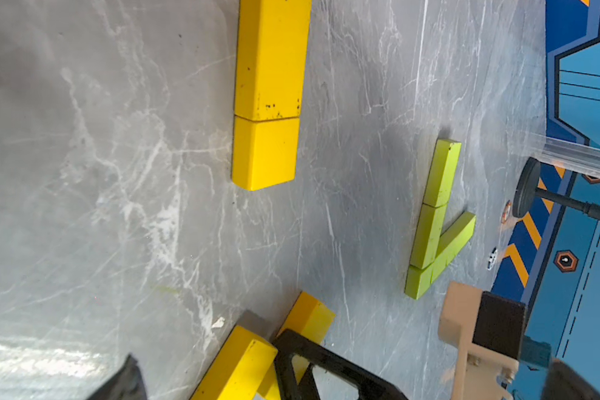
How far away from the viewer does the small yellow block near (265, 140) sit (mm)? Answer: 184 mm from the camera.
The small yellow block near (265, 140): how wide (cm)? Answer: I'd put it at 3.0 cm.
